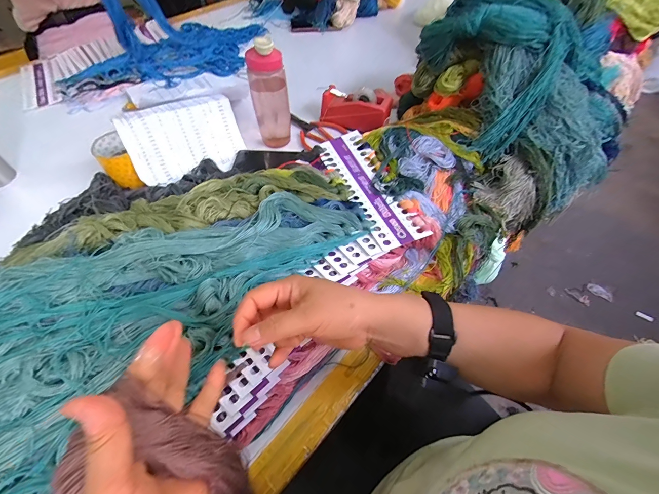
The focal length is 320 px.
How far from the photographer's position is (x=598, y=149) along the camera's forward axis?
0.591 m

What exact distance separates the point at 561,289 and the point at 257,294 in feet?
4.327

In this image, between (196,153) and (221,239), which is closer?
(221,239)

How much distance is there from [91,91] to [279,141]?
51.2cm

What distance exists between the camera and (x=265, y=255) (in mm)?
420

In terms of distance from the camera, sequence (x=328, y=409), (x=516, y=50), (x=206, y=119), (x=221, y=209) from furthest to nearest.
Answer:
1. (x=206, y=119)
2. (x=516, y=50)
3. (x=221, y=209)
4. (x=328, y=409)

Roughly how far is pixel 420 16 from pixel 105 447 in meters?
1.335

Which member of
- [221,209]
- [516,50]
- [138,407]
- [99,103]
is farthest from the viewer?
[99,103]

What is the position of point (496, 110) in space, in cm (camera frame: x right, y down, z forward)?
(28.7, -23.6, 54.6)

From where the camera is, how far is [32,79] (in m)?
0.820

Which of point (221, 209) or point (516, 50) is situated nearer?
point (221, 209)

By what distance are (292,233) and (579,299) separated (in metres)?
1.269

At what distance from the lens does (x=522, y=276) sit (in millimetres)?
1254

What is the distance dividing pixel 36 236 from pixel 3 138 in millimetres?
385

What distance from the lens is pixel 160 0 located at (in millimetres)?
1854

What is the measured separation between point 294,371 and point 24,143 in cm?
79.3

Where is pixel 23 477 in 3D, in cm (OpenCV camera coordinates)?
(-27.6, 20.7, 28.5)

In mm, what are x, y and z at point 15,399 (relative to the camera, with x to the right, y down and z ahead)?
(-297, 144, 300)

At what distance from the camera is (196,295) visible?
0.377 metres

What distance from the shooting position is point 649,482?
17.1 cm

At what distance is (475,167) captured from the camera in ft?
1.907

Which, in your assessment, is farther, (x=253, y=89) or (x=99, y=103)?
(x=99, y=103)

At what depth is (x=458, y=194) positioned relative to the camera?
528 millimetres
